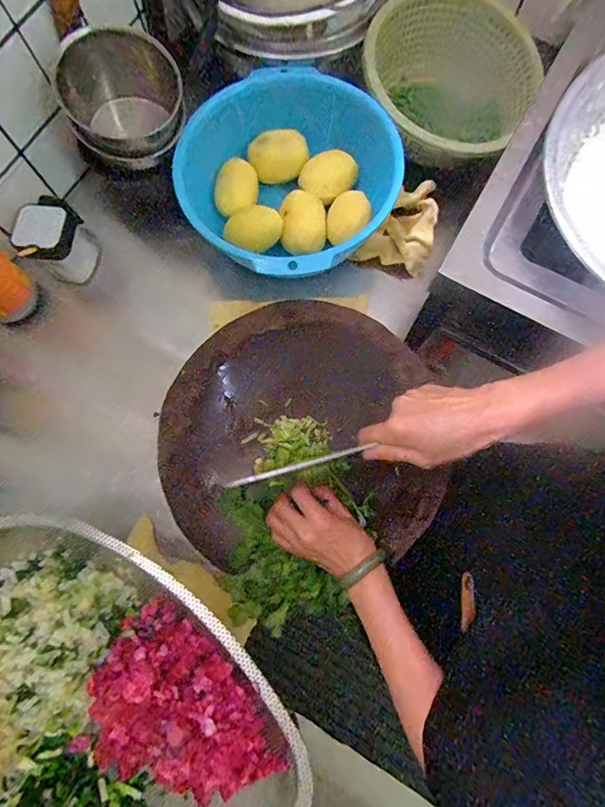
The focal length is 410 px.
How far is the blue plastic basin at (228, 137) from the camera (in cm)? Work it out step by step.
Opposite edges: (172, 172), (405, 172)
True span ≈ 34.2 cm
Span in the image = 405 − 172 = 233 px
Distance = focal length × true span / span in the image = 410 × 34.2 / 233 = 60.2 cm
